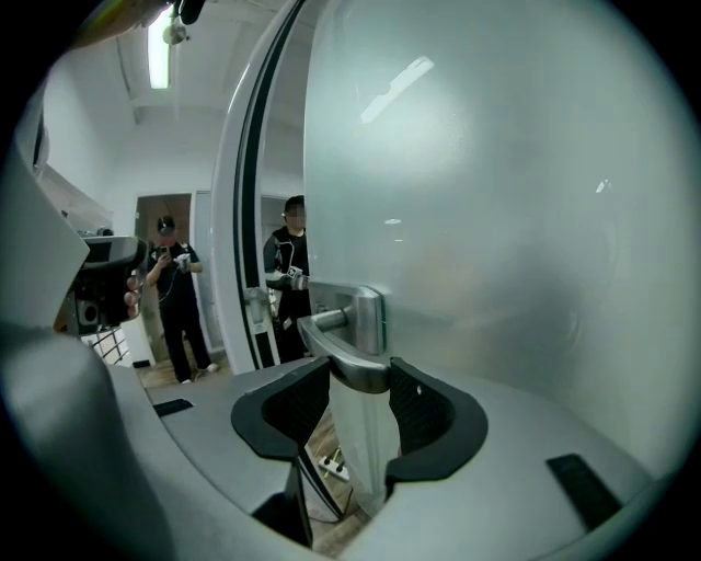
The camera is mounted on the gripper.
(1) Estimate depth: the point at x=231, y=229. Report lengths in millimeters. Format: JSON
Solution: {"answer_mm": 196}
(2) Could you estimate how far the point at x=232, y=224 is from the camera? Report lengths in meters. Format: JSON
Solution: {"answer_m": 0.198}
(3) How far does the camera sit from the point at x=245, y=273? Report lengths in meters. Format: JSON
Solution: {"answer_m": 0.218}
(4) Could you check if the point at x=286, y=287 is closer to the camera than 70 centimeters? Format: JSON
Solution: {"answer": false}
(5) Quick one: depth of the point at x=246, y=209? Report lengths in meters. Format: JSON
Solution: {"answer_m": 0.211}
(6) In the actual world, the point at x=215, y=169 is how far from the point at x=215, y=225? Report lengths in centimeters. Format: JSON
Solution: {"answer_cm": 9.1}
